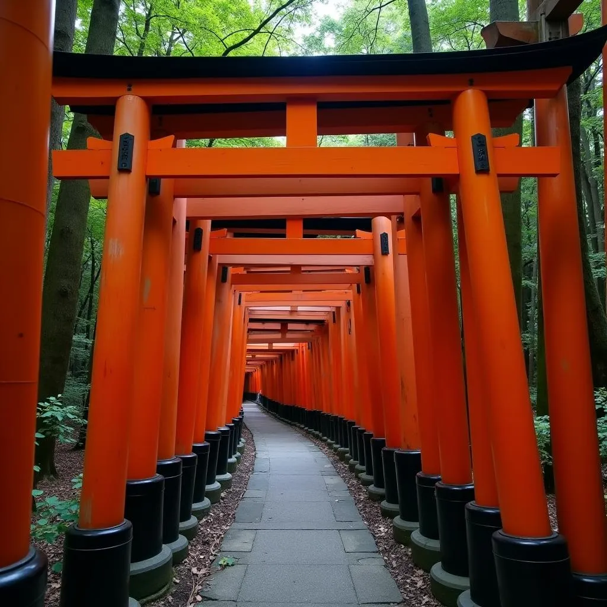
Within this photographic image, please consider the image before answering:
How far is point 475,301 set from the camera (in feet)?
10.4

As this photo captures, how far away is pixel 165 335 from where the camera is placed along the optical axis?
4602 millimetres

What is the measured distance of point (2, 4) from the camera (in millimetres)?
1718

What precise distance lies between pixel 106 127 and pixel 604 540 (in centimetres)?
495

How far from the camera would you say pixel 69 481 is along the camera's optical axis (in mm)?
7551

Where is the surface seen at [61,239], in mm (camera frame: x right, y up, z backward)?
(-3402, 897, -6684)

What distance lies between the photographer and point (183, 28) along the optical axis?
34.5 feet

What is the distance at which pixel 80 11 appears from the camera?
33.5ft

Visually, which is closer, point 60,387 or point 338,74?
point 338,74

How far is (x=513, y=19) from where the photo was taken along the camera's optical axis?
662 cm

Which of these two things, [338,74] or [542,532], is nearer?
[542,532]

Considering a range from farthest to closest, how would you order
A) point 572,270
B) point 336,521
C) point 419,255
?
point 336,521
point 419,255
point 572,270

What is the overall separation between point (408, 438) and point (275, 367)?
2469 centimetres

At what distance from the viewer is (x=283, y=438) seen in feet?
52.7

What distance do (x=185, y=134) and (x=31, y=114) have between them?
2.76 meters

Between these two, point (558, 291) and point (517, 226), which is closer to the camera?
point (558, 291)

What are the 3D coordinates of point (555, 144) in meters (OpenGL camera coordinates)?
(1.85, 1.16, -3.48)

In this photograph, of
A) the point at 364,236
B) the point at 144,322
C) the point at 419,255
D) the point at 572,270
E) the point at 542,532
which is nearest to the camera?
the point at 542,532

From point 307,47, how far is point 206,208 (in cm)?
942

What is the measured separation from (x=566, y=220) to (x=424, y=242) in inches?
46.6

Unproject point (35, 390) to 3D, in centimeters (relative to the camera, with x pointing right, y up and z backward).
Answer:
(-101, -33, -179)

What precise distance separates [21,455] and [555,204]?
3594mm

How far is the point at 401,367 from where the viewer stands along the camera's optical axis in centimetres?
544
